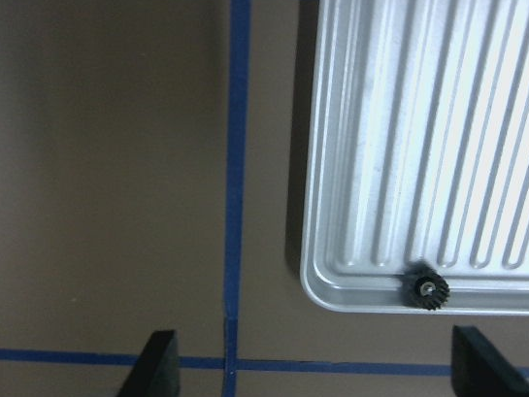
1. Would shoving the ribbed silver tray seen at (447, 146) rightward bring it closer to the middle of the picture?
no
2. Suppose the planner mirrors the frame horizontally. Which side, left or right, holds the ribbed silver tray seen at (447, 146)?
left
